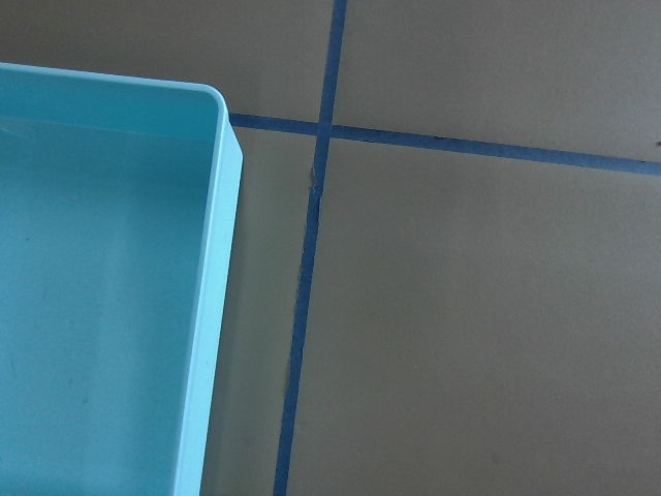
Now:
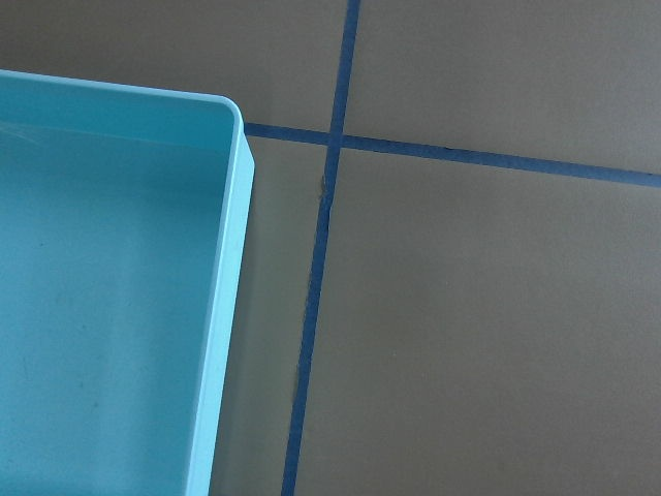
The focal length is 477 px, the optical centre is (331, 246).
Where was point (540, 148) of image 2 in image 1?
[532, 136]
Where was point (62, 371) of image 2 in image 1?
[50, 367]
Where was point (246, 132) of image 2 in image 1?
[233, 123]
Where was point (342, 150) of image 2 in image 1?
[331, 140]
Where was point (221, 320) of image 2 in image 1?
[210, 314]
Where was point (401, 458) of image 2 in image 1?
[394, 450]
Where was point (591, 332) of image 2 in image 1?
[583, 321]
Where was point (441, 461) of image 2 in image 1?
[434, 452]
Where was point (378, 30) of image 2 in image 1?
[367, 18]
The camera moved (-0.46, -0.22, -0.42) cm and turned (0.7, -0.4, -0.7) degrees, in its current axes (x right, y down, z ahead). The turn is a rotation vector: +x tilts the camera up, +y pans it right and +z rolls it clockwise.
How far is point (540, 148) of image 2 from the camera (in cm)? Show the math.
Match in image 1: (532, 136)
Lens distortion: small
Without the rotation = (532, 136) rotated by (-0.7, 0.4, 0.7) degrees = (537, 144)
Parallax in y = 144 - 148 = -4 px, too small to triangulate
Depth by eye ≈ 38.2 cm
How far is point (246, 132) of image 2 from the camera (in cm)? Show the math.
Match in image 1: (233, 123)
Lens distortion: small
Without the rotation = (233, 123) rotated by (-0.7, 0.4, 0.7) degrees = (238, 128)
Parallax in x = 238 - 246 = -8 px, too small to triangulate
Depth by eye ≈ 38.4 cm
